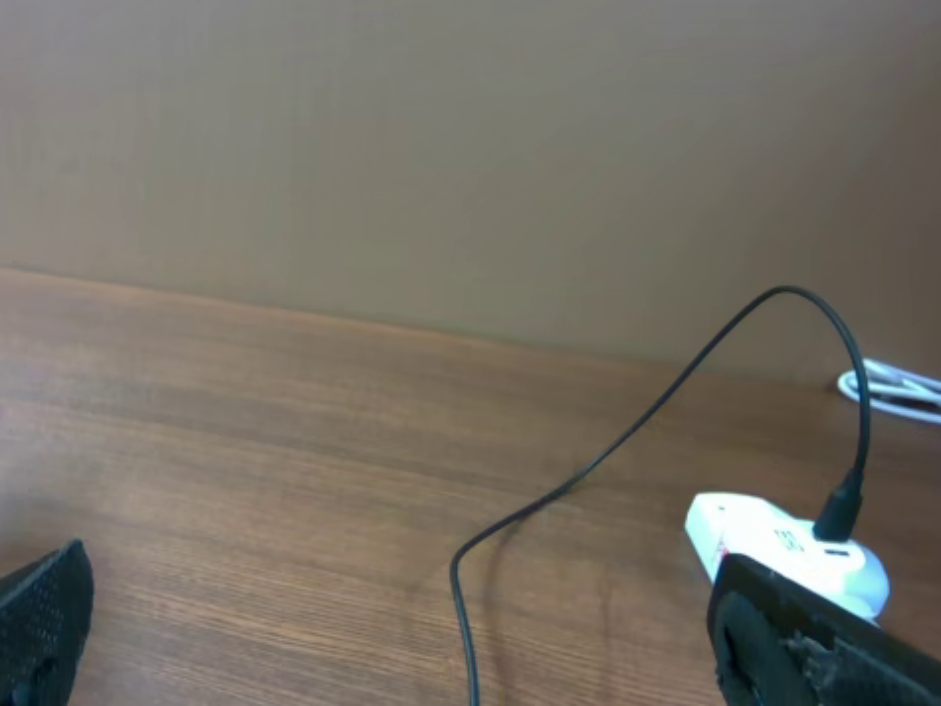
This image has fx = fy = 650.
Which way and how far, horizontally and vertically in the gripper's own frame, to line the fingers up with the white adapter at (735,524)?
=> The gripper should go 0.179 m to the right and 0.160 m down.
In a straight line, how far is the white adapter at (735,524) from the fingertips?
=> Looks like 0.315 m.
